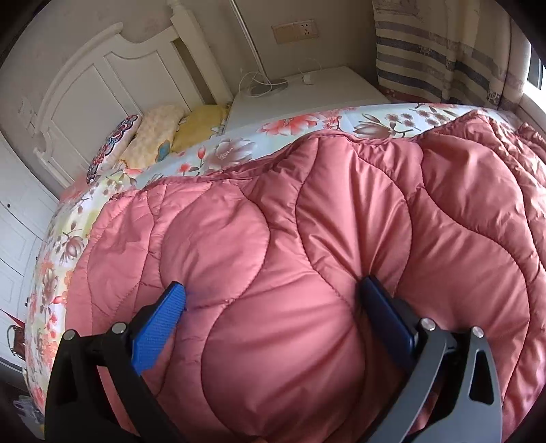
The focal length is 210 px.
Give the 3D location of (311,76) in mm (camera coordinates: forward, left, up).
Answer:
(614, -141, 531)

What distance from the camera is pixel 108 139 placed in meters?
0.663

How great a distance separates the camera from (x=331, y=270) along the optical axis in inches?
3.93

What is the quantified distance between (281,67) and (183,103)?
1.508 ft

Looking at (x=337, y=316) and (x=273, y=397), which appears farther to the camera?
(x=337, y=316)

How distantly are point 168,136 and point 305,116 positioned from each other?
646mm

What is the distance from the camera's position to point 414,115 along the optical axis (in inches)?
8.02

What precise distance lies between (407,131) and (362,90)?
0.488 metres

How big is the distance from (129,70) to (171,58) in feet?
0.729

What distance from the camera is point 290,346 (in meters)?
0.082

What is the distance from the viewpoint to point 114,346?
51 millimetres

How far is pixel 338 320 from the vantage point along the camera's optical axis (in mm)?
89

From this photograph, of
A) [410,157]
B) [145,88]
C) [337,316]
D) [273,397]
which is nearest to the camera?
[273,397]

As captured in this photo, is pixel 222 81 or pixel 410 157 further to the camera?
pixel 222 81

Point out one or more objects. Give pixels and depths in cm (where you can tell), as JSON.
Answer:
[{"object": "striped curtain", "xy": [436, 51]}, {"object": "white headboard", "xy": [102, 85]}, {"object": "white nightstand", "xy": [307, 91], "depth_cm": 60.6}, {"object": "large pink quilted coat", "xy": [307, 238], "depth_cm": 10.7}]

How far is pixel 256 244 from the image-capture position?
0.356 ft

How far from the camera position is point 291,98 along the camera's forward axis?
0.601m

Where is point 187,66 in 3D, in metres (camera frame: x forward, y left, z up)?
(0.648, 0.355, 0.661)
